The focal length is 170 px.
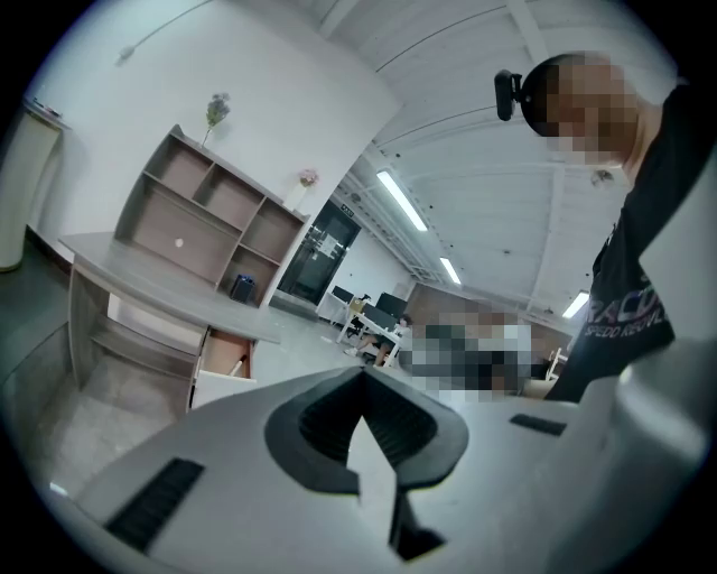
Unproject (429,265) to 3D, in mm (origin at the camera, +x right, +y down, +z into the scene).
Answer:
(1696, -511, 3874)

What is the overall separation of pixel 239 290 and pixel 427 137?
186.9 centimetres

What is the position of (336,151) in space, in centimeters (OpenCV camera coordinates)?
(-12.6, -76.1, 80.6)

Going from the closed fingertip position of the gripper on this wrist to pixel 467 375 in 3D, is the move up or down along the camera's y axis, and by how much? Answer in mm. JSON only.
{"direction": "down", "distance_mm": 22}

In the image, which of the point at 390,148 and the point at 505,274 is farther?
the point at 505,274

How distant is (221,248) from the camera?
62.9cm

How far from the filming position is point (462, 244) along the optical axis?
8.129 ft

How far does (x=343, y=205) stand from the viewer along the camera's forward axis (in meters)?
2.68

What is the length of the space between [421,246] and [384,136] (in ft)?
7.27

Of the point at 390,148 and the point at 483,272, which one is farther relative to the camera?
the point at 483,272

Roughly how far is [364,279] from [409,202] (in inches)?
92.85

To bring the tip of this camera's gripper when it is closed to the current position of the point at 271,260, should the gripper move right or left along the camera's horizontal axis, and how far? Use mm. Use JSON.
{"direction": "left", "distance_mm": 396}

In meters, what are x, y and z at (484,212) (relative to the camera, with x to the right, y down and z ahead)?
(1.463, -0.863, 1.618)

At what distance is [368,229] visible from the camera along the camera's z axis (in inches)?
140.41

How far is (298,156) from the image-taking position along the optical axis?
70.7 centimetres

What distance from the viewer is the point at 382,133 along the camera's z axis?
1.36m

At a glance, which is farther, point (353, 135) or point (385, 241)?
point (385, 241)

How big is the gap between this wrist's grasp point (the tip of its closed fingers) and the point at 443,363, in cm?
6.6

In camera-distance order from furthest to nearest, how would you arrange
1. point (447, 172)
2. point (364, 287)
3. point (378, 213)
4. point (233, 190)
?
point (364, 287)
point (378, 213)
point (447, 172)
point (233, 190)

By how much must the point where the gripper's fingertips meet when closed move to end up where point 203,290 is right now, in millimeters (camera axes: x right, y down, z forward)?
(-602, -36, 403)

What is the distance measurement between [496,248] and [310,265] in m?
3.14

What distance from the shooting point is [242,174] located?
1.824ft

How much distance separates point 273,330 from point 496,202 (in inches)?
87.13

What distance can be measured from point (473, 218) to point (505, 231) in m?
0.44

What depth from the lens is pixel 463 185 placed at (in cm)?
147.3

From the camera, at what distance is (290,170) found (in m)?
0.71

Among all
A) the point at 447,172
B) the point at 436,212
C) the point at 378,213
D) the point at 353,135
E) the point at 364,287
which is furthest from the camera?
the point at 364,287
